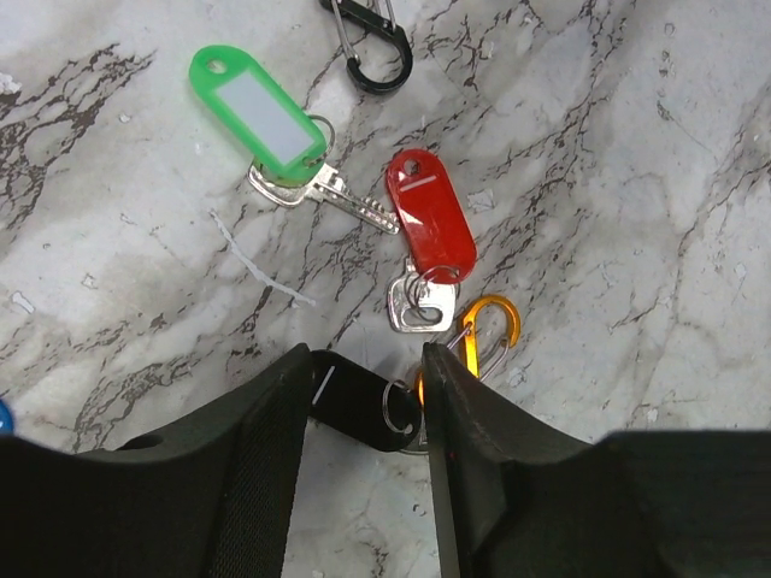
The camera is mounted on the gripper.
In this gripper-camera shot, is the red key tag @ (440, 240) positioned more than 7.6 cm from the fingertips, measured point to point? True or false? False.
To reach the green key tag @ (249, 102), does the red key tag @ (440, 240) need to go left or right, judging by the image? Left.
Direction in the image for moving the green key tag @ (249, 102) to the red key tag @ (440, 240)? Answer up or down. Down.
